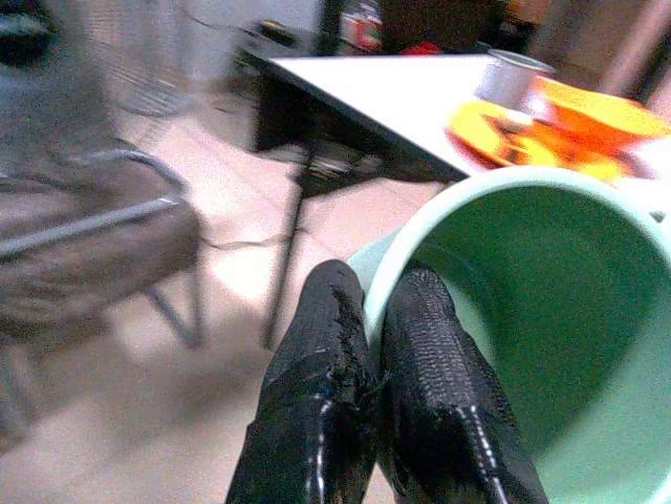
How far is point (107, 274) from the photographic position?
0.695 m

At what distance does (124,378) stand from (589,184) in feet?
3.346

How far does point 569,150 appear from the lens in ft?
1.836

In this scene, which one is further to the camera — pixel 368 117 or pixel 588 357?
pixel 368 117

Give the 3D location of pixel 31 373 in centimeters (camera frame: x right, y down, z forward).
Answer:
(-63.3, 26.1, 89.0)

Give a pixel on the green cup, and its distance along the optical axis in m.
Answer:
(523, 348), 0.130 m

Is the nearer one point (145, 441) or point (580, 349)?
point (580, 349)

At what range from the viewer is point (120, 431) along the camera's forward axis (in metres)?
0.848

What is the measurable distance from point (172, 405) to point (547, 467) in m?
0.922

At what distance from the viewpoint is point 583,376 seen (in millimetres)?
113

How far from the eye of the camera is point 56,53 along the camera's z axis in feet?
1.744

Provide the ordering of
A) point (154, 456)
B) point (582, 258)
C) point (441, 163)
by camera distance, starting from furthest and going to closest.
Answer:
point (154, 456), point (441, 163), point (582, 258)

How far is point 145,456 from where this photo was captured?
2.695ft

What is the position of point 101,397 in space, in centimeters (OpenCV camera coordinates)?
(-48.7, 31.0, 88.6)

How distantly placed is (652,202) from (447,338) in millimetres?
609

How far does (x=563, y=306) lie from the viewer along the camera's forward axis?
0.119 m

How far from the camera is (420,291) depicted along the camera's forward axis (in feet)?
0.249

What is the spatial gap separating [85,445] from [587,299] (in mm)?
972
